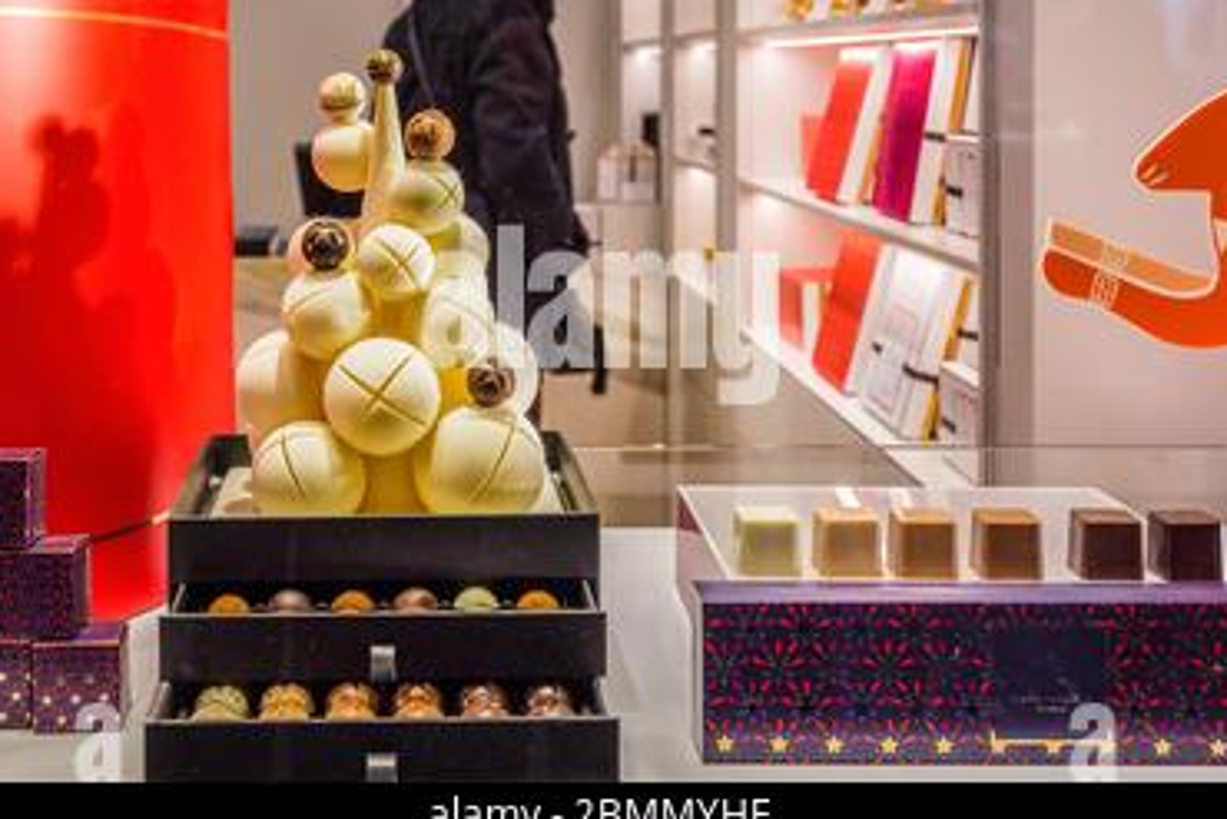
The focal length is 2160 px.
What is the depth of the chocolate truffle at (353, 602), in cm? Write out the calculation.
Opposite edges: (330, 604), (376, 604)
True size ≈ 2.8 cm
Size in pixels = 376 - 330 = 46 px
Depth = focal length · true size / size in pixels = 2160 · 2.8 / 46 = 131.5 cm
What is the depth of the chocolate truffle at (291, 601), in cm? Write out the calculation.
Opposite edges: (267, 604), (313, 604)
True size ≈ 2.7 cm
Size in pixels = 313 - 267 = 46 px
Depth = focal length · true size / size in pixels = 2160 · 2.7 / 46 = 126.8 cm
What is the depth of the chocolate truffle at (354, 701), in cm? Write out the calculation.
Opposite edges: (325, 701), (377, 701)
True size ≈ 3.0 cm
Size in pixels = 377 - 325 = 52 px
Depth = focal length · true size / size in pixels = 2160 · 3.0 / 52 = 124.6 cm
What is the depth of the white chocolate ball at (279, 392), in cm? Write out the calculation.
Opposite edges: (275, 330), (275, 429)
True size ≈ 6.5 cm
Size in pixels = 429 - 330 = 99 px
Depth = focal length · true size / size in pixels = 2160 · 6.5 / 99 = 141.8 cm
